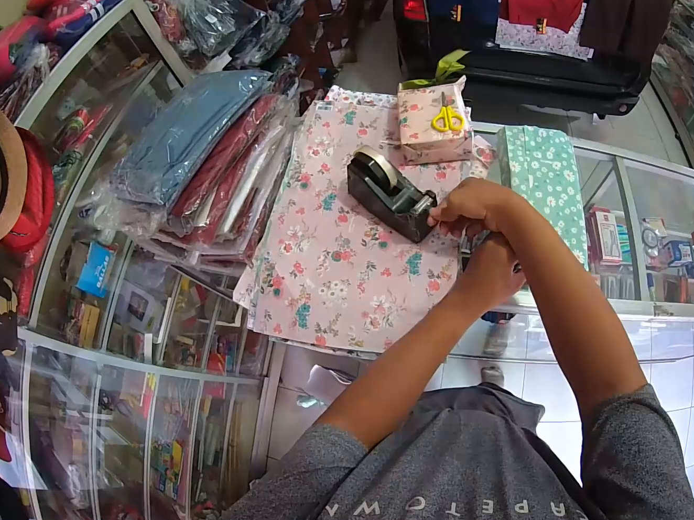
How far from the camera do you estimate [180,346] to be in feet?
3.48

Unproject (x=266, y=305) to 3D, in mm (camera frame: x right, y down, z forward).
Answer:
(-134, 76, 521)

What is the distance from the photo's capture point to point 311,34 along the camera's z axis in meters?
1.54

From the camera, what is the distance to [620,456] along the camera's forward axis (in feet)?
0.53

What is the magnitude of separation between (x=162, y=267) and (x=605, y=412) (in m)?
1.10

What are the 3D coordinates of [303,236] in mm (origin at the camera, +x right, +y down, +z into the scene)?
(-74, -39, 541)

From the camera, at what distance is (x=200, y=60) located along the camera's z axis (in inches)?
31.36

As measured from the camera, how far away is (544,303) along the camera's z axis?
1.024ft

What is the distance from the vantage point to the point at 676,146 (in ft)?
4.74

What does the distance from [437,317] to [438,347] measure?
0.132 ft

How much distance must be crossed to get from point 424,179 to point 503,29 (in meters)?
1.15

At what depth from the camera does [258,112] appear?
1.716 ft

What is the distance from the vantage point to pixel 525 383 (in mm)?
1241

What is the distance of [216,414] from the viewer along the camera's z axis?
137.3 cm

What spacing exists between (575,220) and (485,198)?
17.3cm

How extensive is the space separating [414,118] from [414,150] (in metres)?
0.06

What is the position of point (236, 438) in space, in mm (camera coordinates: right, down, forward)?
(-540, 822, 1273)

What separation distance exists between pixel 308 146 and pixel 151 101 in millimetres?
641
